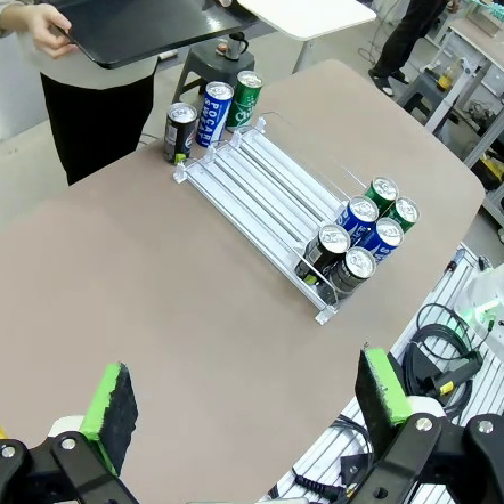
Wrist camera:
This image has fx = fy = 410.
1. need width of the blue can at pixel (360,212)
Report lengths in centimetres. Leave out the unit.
6
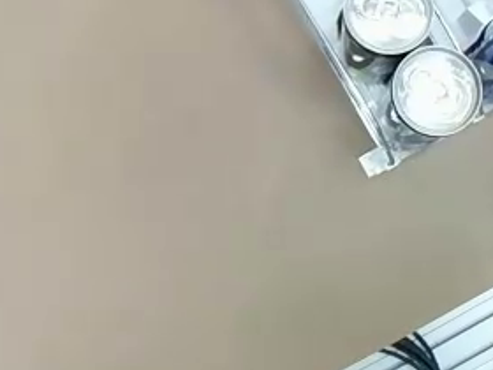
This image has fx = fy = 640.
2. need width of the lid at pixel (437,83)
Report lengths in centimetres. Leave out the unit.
5
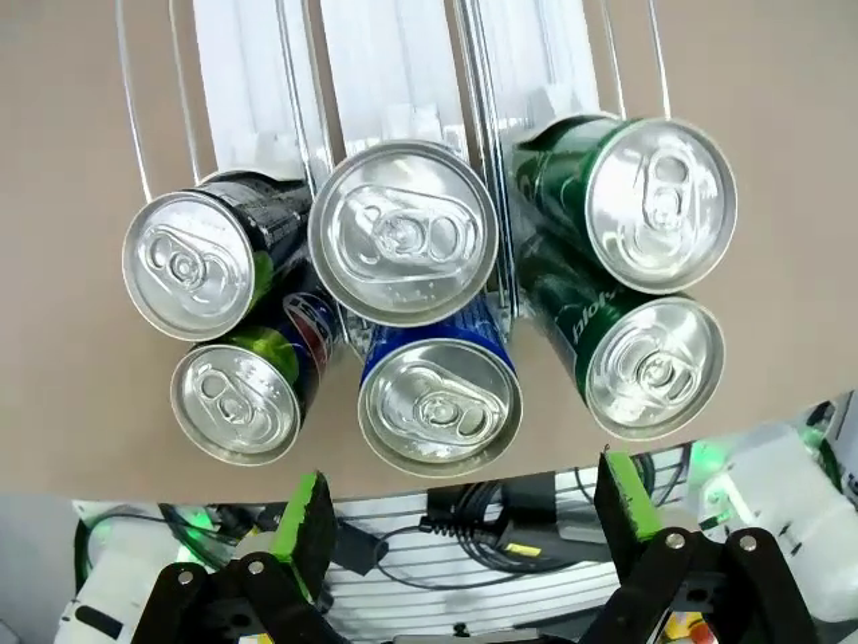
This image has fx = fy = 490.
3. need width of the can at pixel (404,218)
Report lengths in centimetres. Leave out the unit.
5
